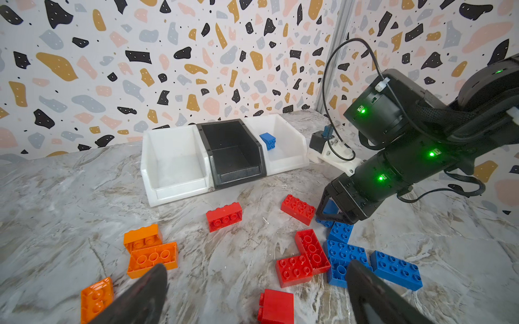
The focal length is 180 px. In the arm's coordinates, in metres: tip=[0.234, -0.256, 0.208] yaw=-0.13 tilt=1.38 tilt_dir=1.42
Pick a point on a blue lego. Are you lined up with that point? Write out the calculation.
Blue lego: pixel (343, 251)
Where the gripper would land, going straight down: below the picture
Offset right in the picture ~ 0.165 m
Offset up in the picture ~ 0.120 m
Picture right, in the arm's axes = (cos(yaw), sin(yaw)) = (cos(-0.13), sin(-0.13)) = (0.992, -0.130)
Picture up, in the arm's axes = (-sin(yaw), cos(yaw)) = (0.130, 0.992)
Move = offset right * picture right + offset up * picture up = 0.165 * (0.992, -0.130) + 0.120 * (0.130, 0.992) = (0.179, 0.098) m
Target = tip + move = (0.234, -0.256) + (0.179, 0.098) = (0.413, -0.158) m
Length of the move = sqrt(0.179**2 + 0.098**2) = 0.204 m
Lined up (within 0.02 m)? 0.204 >= 0.02, so no
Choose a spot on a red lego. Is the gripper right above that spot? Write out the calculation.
Red lego: pixel (276, 301)
Where the gripper would land, going straight down: below the picture
Offset right in the picture ~ 0.042 m
Offset up in the picture ~ 0.046 m
Picture right, in the arm's axes = (cos(yaw), sin(yaw)) = (cos(-0.13), sin(-0.13)) = (0.992, -0.130)
Picture up, in the arm's axes = (-sin(yaw), cos(yaw)) = (0.130, 0.992)
Move = offset right * picture right + offset up * picture up = 0.042 * (0.992, -0.130) + 0.046 * (0.130, 0.992) = (0.048, 0.040) m
Target = tip + move = (0.234, -0.256) + (0.048, 0.040) = (0.282, -0.216) m
Length of the move = sqrt(0.048**2 + 0.040**2) = 0.062 m
Lined up (within 0.02 m)? 0.062 >= 0.02, so no
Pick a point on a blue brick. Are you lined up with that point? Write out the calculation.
Blue brick: pixel (395, 270)
Where the gripper would land, going straight down: below the picture
Offset right in the picture ~ 0.239 m
Offset up in the picture ~ 0.092 m
Picture right, in the arm's axes = (cos(yaw), sin(yaw)) = (cos(-0.13), sin(-0.13)) = (0.992, -0.130)
Picture up, in the arm's axes = (-sin(yaw), cos(yaw)) = (0.130, 0.992)
Move = offset right * picture right + offset up * picture up = 0.239 * (0.992, -0.130) + 0.092 * (0.130, 0.992) = (0.249, 0.060) m
Target = tip + move = (0.234, -0.256) + (0.249, 0.060) = (0.483, -0.196) m
Length of the move = sqrt(0.249**2 + 0.060**2) = 0.256 m
Lined up (within 0.02 m)? 0.256 >= 0.02, so no
